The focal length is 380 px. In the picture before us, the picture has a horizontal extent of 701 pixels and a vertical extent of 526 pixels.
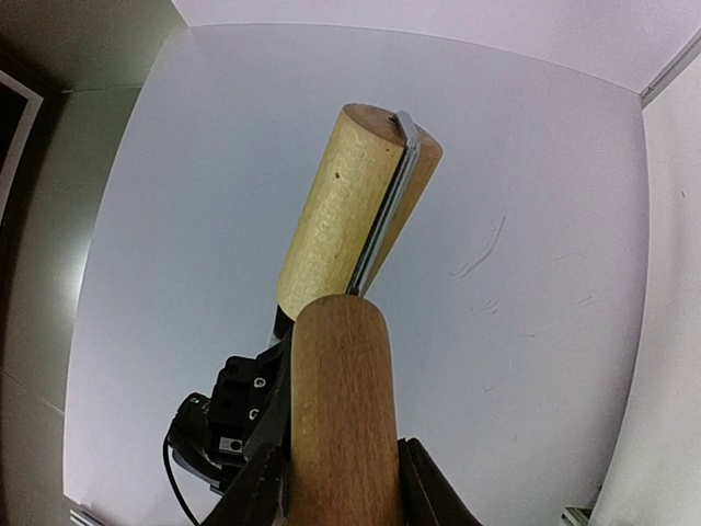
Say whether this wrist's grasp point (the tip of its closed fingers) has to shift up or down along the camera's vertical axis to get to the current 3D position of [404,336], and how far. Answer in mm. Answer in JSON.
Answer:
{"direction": "down", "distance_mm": 51}

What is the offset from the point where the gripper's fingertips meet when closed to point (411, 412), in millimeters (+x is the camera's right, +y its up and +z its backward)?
(95, -159, -407)

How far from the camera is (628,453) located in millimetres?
384

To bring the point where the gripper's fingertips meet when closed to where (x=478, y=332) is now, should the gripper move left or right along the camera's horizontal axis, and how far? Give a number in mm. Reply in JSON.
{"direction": "right", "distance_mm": 189}

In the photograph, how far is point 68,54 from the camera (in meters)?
0.894

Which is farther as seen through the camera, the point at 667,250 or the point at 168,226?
the point at 168,226

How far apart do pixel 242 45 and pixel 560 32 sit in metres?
0.576

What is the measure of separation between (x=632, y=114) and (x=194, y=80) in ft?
2.720

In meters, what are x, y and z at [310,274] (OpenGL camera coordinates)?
(-0.013, -0.004, -0.149)

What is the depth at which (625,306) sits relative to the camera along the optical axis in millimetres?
475

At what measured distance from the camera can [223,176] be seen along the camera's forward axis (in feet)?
1.929

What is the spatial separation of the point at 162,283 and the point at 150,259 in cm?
5.0

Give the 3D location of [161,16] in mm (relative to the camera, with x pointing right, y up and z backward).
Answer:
(-455, 620, -735)

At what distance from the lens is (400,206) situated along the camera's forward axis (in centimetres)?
13.1

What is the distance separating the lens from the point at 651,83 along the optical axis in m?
0.477

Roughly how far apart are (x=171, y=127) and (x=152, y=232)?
0.658 feet

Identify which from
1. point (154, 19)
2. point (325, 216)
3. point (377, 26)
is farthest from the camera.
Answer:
point (154, 19)

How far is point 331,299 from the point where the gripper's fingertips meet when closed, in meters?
0.043

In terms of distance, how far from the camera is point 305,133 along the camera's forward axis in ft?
1.907

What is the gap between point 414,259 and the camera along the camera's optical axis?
0.531m

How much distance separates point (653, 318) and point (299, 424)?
22.44 inches

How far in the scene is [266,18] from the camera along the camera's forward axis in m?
0.620

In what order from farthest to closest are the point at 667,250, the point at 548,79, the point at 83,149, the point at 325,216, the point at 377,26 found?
1. the point at 83,149
2. the point at 377,26
3. the point at 548,79
4. the point at 667,250
5. the point at 325,216

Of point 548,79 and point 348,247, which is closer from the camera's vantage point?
point 348,247

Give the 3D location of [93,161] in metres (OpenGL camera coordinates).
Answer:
(-0.858, 0.352, -1.076)

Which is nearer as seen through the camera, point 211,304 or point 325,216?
point 325,216

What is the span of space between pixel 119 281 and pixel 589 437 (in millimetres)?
821
